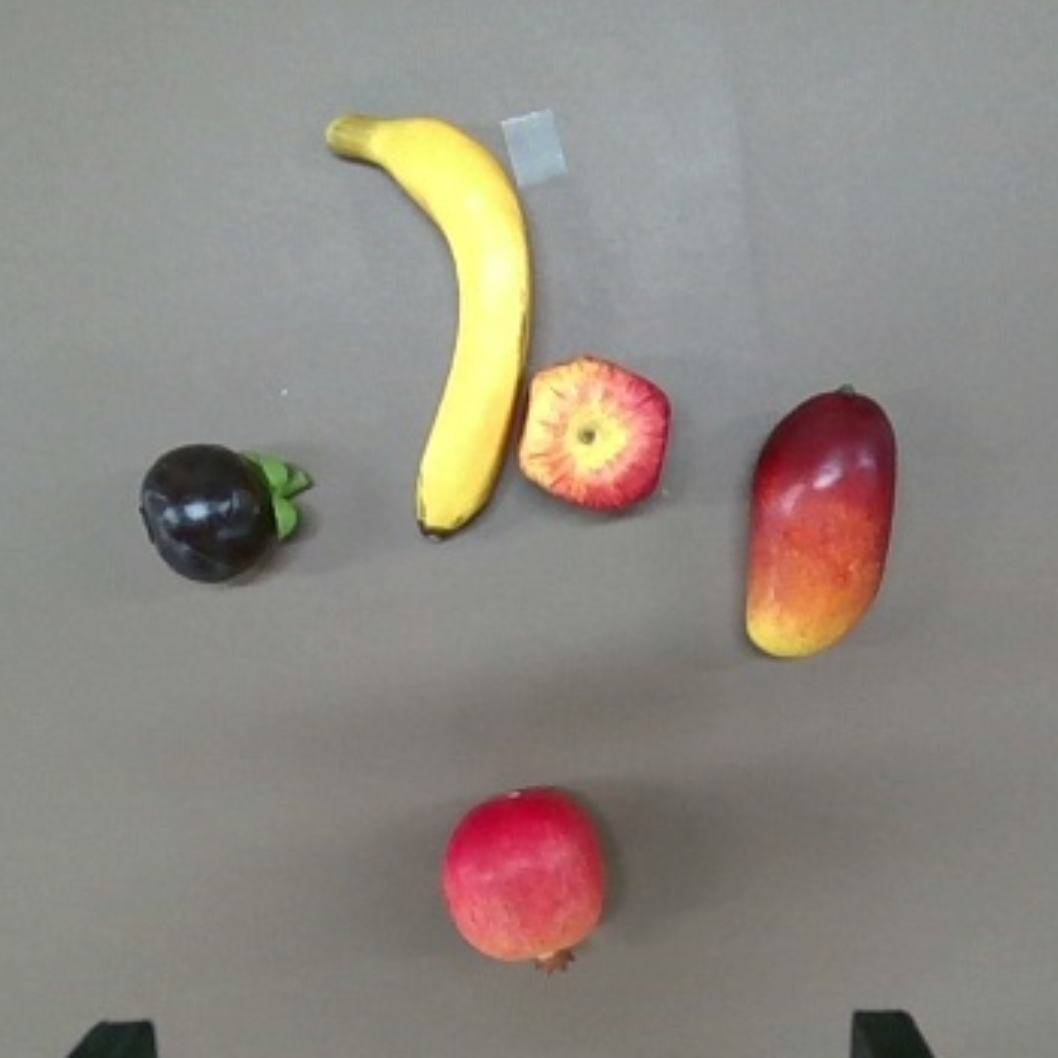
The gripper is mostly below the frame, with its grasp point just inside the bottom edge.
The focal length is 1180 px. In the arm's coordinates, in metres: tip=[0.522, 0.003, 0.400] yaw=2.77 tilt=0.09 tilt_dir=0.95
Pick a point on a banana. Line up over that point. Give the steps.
Banana: pixel (445, 170)
Where the gripper would land: (585, 577)
Error right in the image ~ -0.057 m
Error up in the image ~ 0.184 m
Image right, in the arm's axes = (cos(yaw), sin(yaw)) = (cos(2.77), sin(2.77)) = (-0.932, 0.363)
Image up, in the arm's axes = (-sin(yaw), cos(yaw)) = (-0.363, -0.932)
Move = error right * image right + error up * image up = -0.057 * (-0.932, 0.363) + 0.184 * (-0.363, -0.932) = (-0.014, -0.192) m
Goal = tip + move = (0.522, 0.003) + (-0.014, -0.192) = (0.508, -0.189) m
Length of the move = sqrt((-0.014)**2 + (-0.192)**2) = 0.193 m
Lined up to begin with (within 0.02 m)? 0.193 >= 0.02, so no
